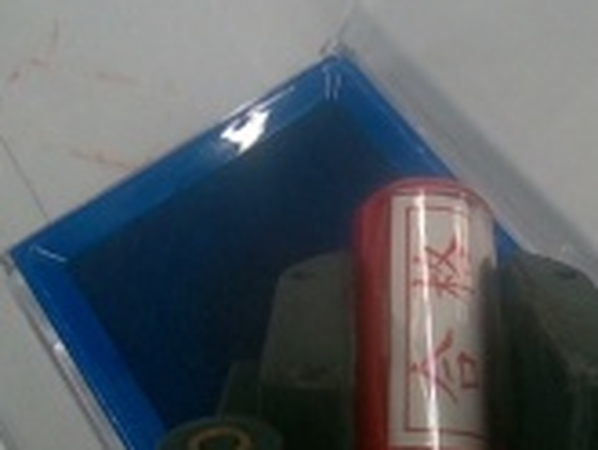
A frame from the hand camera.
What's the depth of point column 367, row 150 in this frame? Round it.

17 cm

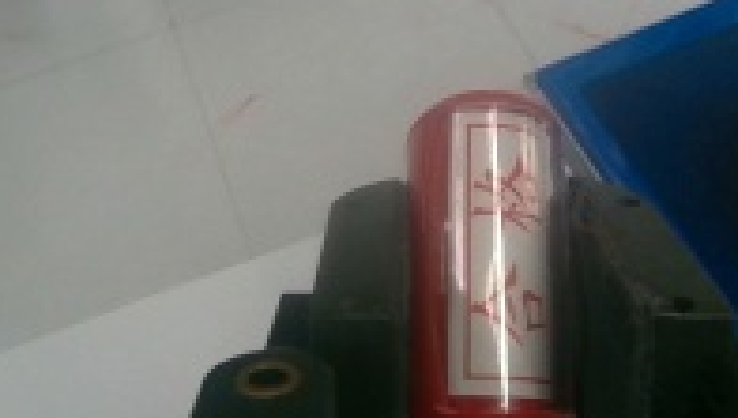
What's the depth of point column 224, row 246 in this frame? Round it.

21 cm

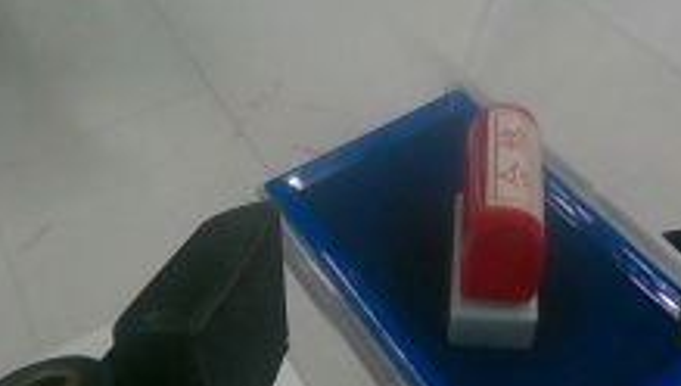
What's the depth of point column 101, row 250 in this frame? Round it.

24 cm

